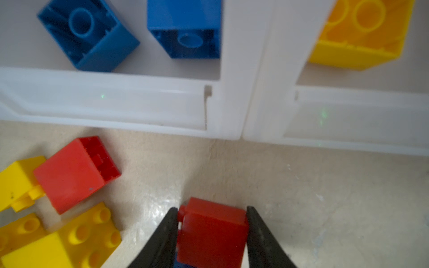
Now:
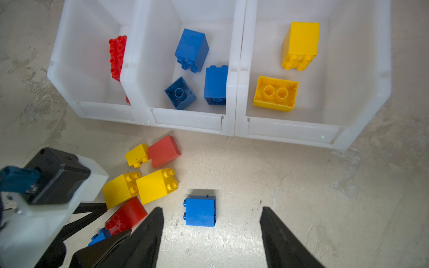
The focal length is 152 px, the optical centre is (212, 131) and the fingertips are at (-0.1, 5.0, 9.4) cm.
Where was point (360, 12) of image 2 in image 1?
out of view
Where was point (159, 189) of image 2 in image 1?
out of view
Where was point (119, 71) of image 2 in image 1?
out of view
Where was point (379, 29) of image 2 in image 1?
out of view
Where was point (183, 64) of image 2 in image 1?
out of view
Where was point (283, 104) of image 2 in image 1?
[371, 47]
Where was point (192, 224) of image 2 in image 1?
out of view
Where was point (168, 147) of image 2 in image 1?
[80, 166]
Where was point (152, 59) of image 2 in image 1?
out of view
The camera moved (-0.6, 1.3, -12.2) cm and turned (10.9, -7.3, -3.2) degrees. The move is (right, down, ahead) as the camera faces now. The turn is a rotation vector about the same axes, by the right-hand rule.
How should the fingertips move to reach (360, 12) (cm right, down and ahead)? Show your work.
In image 1: out of view, so can't triangulate
Depth ≈ 14.7 cm
Right of the camera ≈ 14.5 cm
Down from the camera ≈ -10.9 cm
From the fingertips = (right, down, depth) − fingertips = (14.5, -10.9, 14.7) − (-0.1, 5.0, 9.4) = (14.6, -15.9, 5.3) cm
Between the fingers? no
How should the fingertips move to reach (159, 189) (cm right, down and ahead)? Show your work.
In image 1: out of view, so can't triangulate
Depth ≈ 19.5 cm
Right of the camera ≈ -6.8 cm
Down from the camera ≈ 7.0 cm
From the fingertips = (right, down, depth) − fingertips = (-6.8, 7.0, 19.5) − (-0.1, 5.0, 9.4) = (-6.7, 2.0, 10.1) cm
Between the fingers? no
